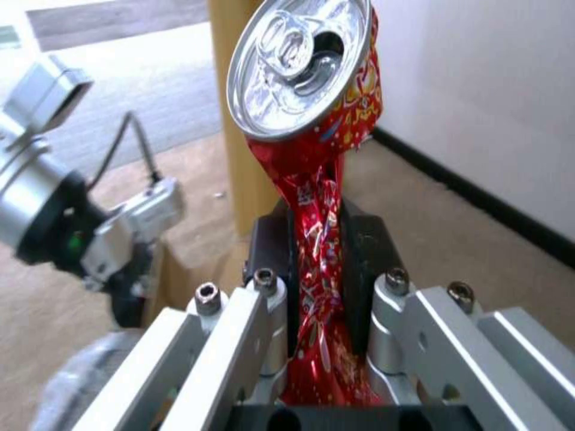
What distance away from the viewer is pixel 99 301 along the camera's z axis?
794 mm

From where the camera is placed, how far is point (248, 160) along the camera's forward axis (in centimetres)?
82.3
